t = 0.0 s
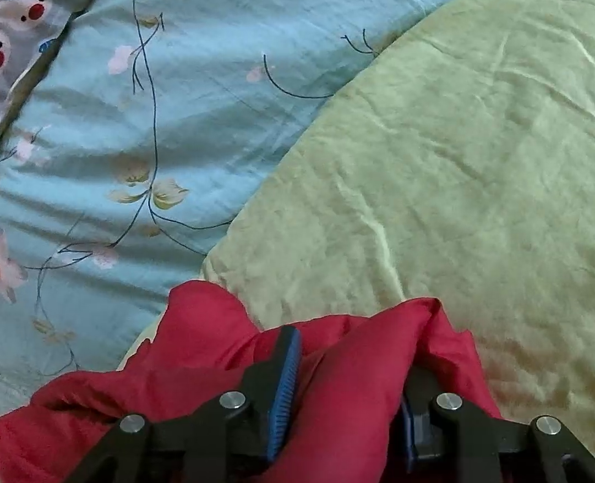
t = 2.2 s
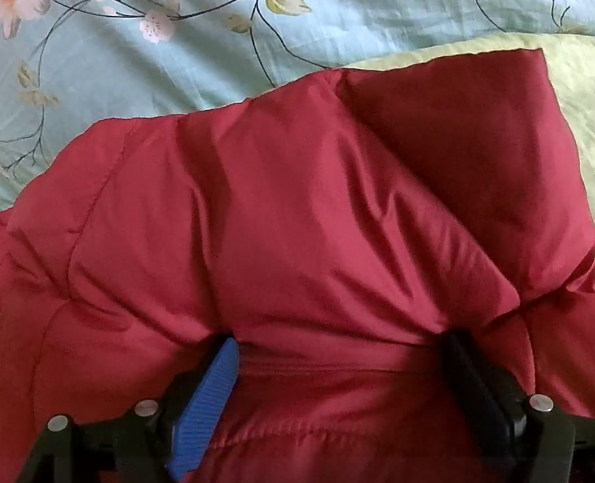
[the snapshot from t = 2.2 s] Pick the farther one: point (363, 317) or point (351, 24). Point (351, 24).
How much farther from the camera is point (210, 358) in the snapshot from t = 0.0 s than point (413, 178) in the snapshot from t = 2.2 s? 3.9 inches.
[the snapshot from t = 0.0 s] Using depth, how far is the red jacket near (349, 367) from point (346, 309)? Around 4.1 inches.
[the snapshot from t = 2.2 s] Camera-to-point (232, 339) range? Around 4.5 inches.
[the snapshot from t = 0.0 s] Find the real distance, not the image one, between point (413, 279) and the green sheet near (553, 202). Around 3.1 inches.
